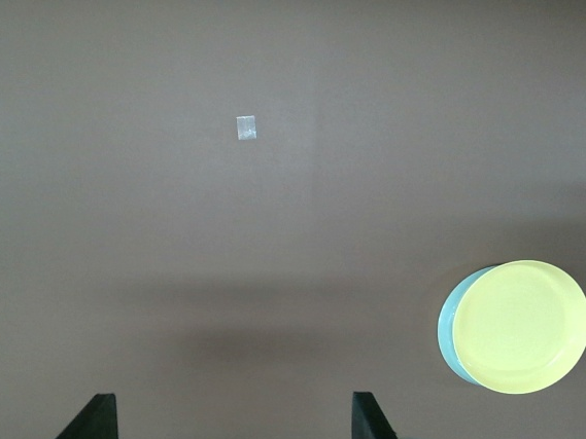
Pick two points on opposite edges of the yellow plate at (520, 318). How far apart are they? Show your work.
Physical size ≈ 18.4 cm
Opposite edges: (519, 261), (519, 393)
Size in the image = 393 − 261 = 132 px
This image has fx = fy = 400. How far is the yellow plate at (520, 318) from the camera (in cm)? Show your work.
Depth = focal length × physical size / size in the image = 400 × 18.4 / 132 = 55.8 cm
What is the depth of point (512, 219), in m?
0.54
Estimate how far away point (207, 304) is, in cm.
55.4
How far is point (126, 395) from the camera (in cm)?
57.1
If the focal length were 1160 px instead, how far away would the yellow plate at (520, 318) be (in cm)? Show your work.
Depth = focal length × physical size / size in the image = 1160 × 18.4 / 132 = 161.7 cm
